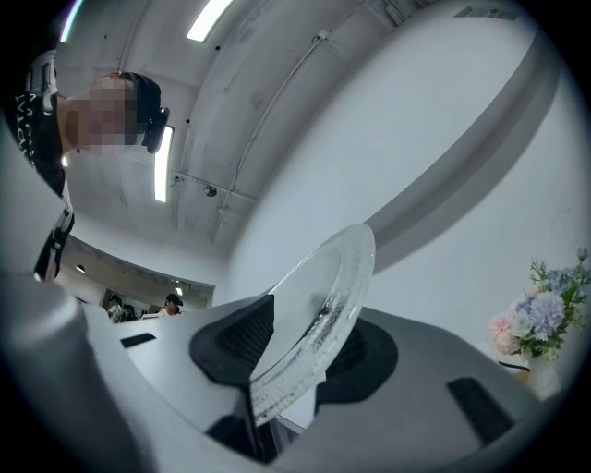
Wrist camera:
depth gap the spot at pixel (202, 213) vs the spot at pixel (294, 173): 1.25 m
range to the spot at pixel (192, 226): 2.76 m
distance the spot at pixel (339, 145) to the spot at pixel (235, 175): 1.56 m
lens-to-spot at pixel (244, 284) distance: 1.58 m
